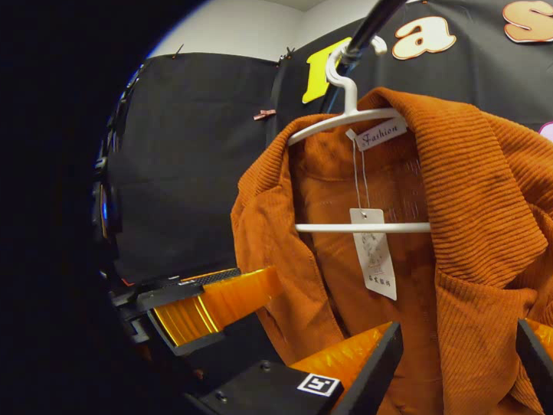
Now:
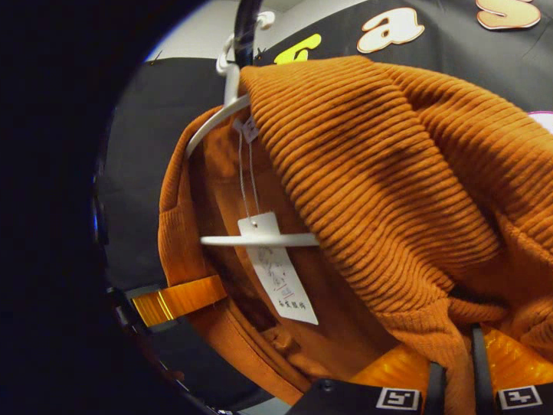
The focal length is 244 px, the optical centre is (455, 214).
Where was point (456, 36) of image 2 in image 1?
[485, 47]
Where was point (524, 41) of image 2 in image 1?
[547, 54]
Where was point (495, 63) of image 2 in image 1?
[522, 75]
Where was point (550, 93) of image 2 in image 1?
out of view
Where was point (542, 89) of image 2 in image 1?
out of view
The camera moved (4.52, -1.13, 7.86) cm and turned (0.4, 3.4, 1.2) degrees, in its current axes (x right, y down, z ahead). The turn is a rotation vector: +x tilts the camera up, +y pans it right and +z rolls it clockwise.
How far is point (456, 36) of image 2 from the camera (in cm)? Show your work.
In image 1: (485, 47)
Lens distortion: too large to triangulate
Depth by eye ≈ 51.7 cm
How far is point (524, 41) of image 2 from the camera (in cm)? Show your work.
In image 1: (547, 54)
Lens distortion: too large to triangulate
Depth by eye ≈ 48.4 cm
